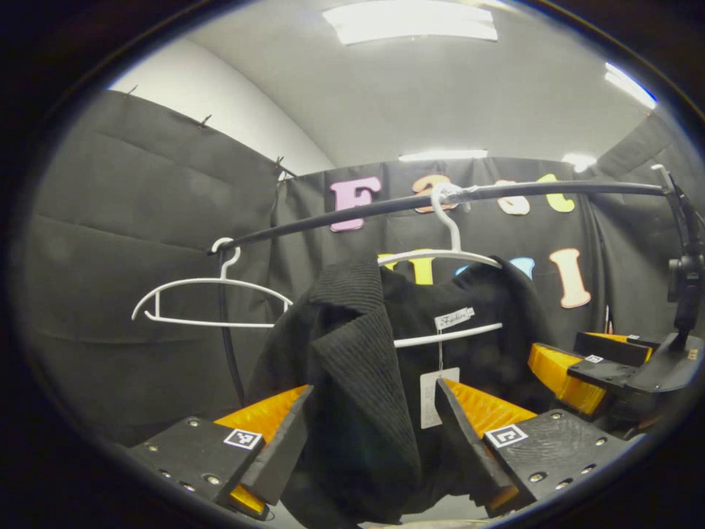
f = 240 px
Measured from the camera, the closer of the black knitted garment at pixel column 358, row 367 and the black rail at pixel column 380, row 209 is the black knitted garment.
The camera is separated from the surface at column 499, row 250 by 0.859 m.
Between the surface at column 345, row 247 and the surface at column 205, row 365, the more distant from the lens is the surface at column 345, row 247.
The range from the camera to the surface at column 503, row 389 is 0.201 m.
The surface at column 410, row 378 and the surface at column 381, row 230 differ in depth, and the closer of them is the surface at column 410, row 378.
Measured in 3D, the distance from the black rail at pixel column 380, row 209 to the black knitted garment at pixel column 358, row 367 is 0.239 m.
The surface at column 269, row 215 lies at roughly 1.251 m from the camera.
